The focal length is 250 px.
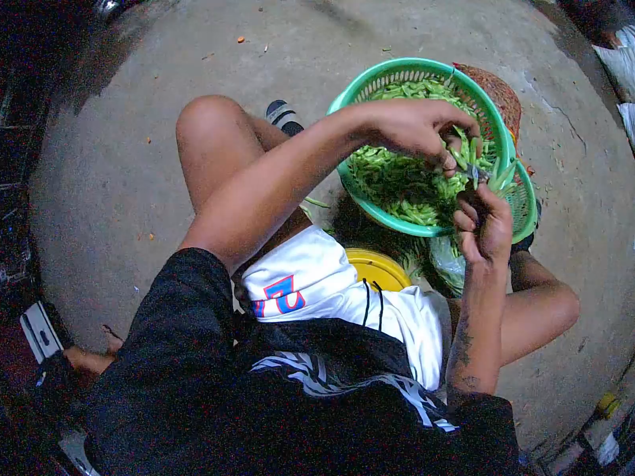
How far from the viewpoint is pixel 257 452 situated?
274mm

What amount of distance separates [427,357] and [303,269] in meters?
0.268

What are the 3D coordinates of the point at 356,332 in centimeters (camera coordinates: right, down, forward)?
(6.1, 15.1, 36.4)

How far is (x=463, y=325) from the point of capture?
0.973 ft

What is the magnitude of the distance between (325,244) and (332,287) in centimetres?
8.0

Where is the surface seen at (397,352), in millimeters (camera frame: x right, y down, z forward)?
(131, 192, 359)

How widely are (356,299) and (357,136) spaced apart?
0.893ft

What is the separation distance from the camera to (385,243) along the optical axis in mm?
789

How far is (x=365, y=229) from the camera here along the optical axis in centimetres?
79.7

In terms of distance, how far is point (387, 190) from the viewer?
0.388m

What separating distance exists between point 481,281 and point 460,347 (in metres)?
0.115

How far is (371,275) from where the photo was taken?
0.585 m

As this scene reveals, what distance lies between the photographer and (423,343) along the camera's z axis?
0.373 metres

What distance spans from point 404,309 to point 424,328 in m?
0.055

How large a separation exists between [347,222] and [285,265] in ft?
1.547

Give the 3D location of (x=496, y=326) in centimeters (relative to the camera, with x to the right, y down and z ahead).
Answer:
(25.3, 12.7, 26.3)

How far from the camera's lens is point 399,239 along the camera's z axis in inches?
30.54

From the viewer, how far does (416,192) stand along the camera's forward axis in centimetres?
35.3
